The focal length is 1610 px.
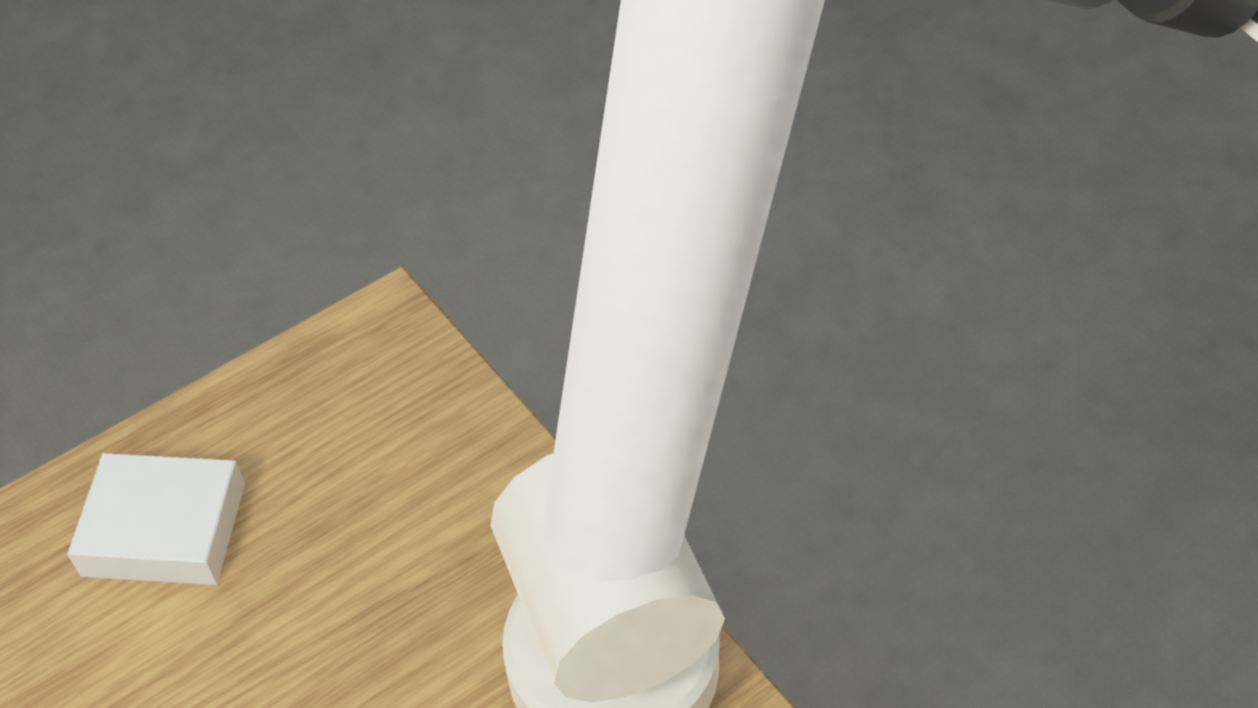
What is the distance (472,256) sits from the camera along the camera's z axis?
187.2cm

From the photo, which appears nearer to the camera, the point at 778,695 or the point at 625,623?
the point at 625,623

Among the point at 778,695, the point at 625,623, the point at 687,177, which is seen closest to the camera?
the point at 687,177

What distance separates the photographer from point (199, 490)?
0.825 m

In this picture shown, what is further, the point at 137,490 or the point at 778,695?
the point at 137,490

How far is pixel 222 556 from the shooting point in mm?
823

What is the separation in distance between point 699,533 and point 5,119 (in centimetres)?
106.9

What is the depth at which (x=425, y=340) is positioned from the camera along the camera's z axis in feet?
2.989

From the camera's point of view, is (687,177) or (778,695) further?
(778,695)

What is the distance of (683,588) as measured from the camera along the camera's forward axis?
0.665m

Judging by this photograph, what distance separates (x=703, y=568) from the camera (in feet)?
5.270

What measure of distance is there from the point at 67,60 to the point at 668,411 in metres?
1.749

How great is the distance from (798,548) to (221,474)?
0.883 meters

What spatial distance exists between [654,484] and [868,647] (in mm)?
987

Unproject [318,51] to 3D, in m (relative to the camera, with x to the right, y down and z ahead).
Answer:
(-0.405, -0.395, 2.101)

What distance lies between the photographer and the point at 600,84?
6.705ft

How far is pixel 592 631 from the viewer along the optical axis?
0.654 m

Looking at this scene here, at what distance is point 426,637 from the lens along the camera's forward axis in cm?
79.5

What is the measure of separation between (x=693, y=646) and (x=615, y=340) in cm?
19.6

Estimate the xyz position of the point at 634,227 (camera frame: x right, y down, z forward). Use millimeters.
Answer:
(2, -41, 517)

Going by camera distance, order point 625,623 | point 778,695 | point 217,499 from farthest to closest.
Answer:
1. point 217,499
2. point 778,695
3. point 625,623

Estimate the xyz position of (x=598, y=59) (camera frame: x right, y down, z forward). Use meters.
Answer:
(-0.039, -0.379, 2.073)

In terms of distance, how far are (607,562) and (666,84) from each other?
0.243 m
